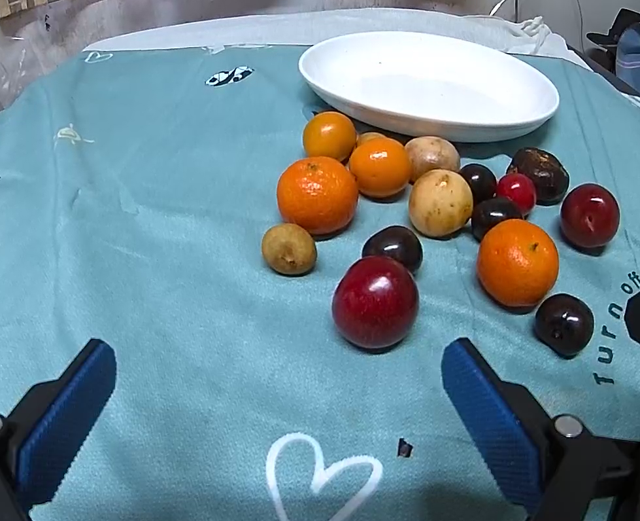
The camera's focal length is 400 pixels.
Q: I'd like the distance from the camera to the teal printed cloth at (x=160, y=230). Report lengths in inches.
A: Roughly 9.1 inches
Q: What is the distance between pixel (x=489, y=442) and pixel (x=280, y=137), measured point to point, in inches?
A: Roughly 10.6 inches
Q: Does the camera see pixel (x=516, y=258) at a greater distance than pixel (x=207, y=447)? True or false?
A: True
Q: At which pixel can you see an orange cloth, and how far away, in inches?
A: Not in this picture
